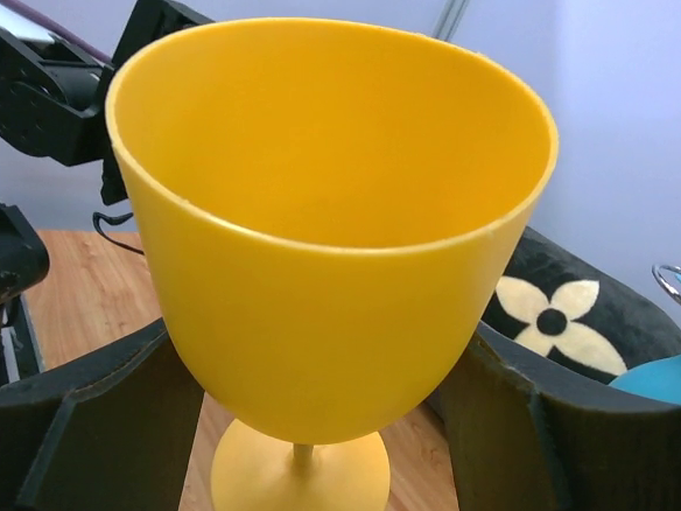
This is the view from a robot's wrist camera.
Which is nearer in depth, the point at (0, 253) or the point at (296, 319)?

The point at (296, 319)

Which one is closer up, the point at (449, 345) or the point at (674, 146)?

The point at (449, 345)

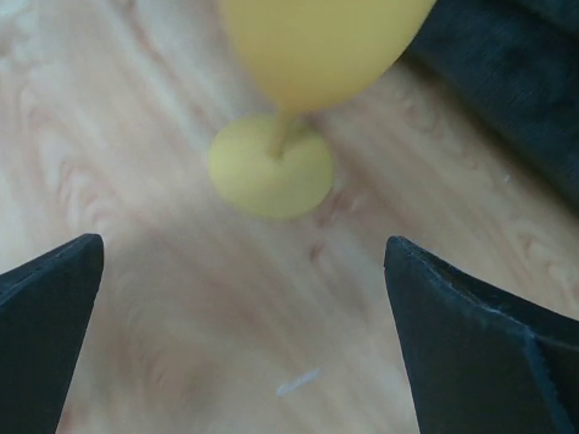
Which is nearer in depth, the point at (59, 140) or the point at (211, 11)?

The point at (59, 140)

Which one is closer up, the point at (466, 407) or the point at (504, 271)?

The point at (466, 407)

